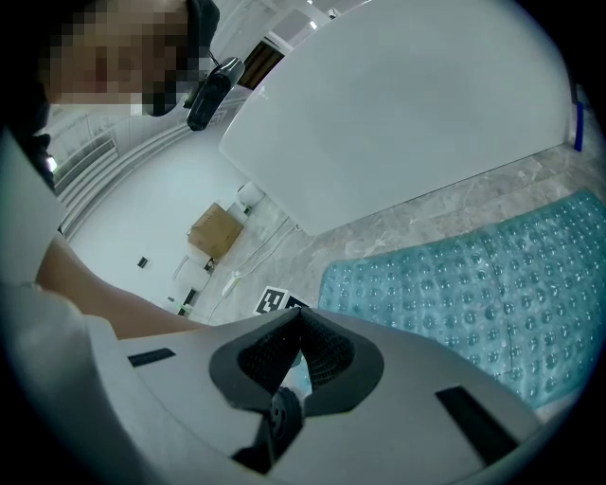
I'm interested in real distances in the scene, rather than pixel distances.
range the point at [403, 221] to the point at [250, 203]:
336.2cm
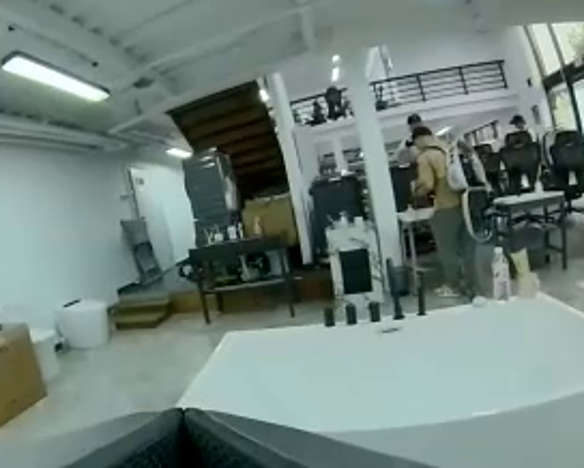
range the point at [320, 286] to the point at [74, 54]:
343.7cm
